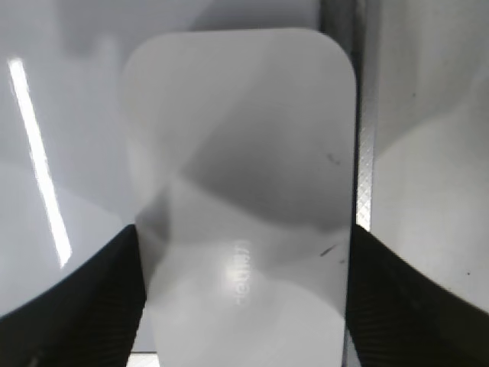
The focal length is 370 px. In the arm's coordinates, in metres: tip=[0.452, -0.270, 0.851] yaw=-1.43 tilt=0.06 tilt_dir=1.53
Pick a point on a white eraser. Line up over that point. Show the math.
White eraser: at (241, 192)
Spot straight below the gripper: (242, 248)
Offset right in the image ~ -0.001 m
Offset up in the image ~ 0.024 m
Image right, in the arm's axes = (cos(yaw), sin(yaw)) = (cos(-1.43), sin(-1.43)) = (0.140, -0.990)
Image up, in the arm's axes = (-sin(yaw), cos(yaw)) = (0.990, 0.140)
Move = offset right * image right + offset up * image up = -0.001 * (0.140, -0.990) + 0.024 * (0.990, 0.140) = (0.024, 0.004) m
Target = tip + move = (0.452, -0.270) + (0.024, 0.004) = (0.476, -0.266) m
Length of the move = sqrt(0.024**2 + 0.004**2) = 0.024 m
Already lined up (within 0.02 m)? 0.024 >= 0.02, so no
